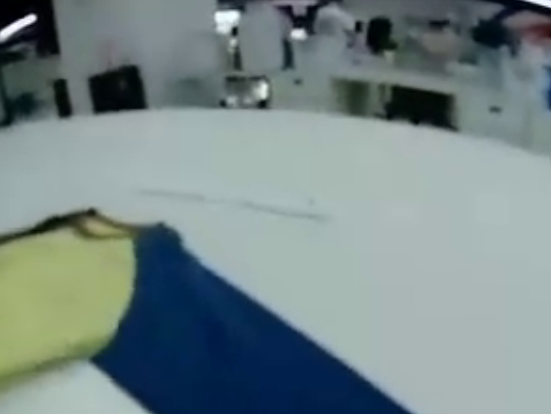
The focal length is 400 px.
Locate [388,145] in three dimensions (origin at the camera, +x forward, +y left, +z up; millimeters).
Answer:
(794, -233, 133)

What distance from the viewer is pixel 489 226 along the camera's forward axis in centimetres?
47.1

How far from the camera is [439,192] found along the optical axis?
1.855ft

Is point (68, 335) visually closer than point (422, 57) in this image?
Yes

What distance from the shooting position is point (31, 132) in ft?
4.493

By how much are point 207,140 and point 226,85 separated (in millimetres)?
2642

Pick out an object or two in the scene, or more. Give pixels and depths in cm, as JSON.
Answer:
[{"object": "blue sleeve", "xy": [286, 411], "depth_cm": 22.8}, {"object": "pale strip", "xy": [236, 202], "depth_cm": 53.6}]

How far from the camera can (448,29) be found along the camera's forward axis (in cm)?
529.8

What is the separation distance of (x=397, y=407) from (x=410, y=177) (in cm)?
45.5

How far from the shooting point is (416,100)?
2.983 meters

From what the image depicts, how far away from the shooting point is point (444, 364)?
26.2 cm

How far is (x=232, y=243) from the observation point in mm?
434

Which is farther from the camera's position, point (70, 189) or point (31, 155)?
point (31, 155)

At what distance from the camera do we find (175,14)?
2893 mm

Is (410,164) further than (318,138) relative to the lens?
No

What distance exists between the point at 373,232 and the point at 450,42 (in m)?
6.139

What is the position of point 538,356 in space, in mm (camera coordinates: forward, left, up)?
(262, -227, -109)

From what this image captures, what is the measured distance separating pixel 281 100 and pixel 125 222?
6.966ft
